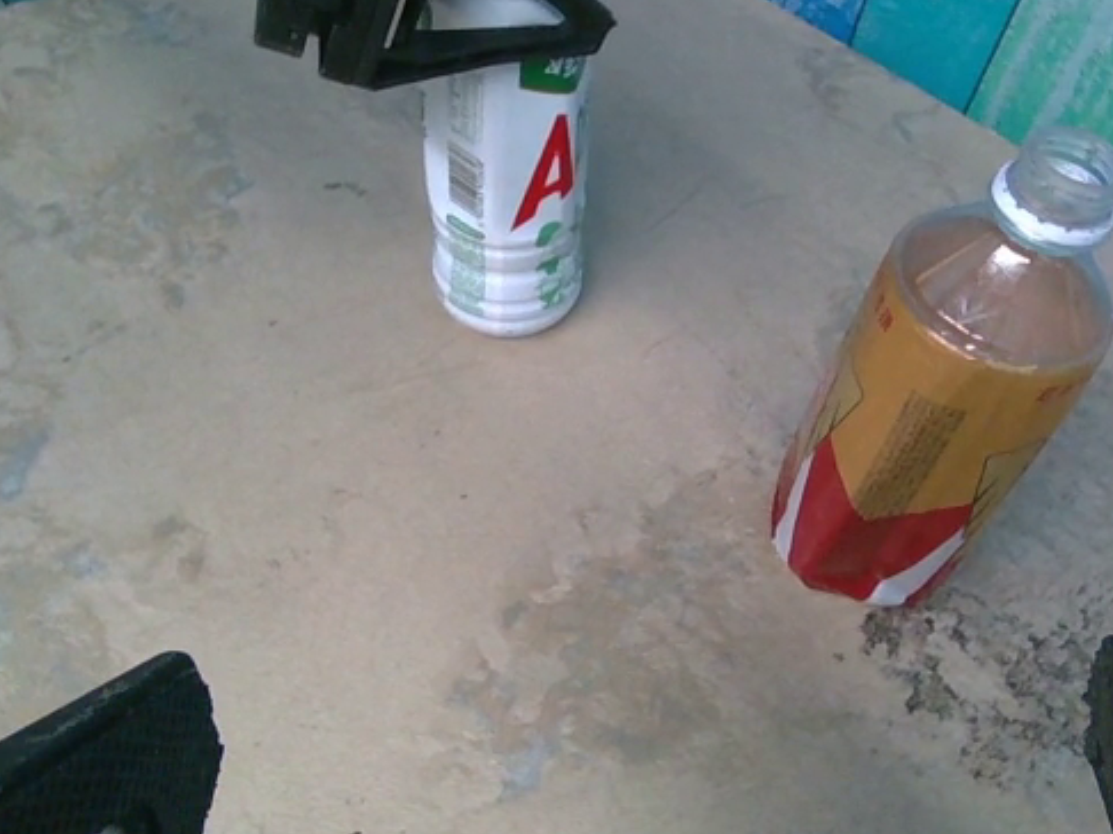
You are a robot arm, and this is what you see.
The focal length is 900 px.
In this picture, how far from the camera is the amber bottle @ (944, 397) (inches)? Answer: Around 9.7 in.
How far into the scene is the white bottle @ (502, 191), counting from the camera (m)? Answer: I'd estimate 0.337 m.
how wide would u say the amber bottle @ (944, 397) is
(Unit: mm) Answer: Maybe 67 mm.
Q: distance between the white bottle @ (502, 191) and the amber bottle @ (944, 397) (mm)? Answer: Somewhere around 179 mm.
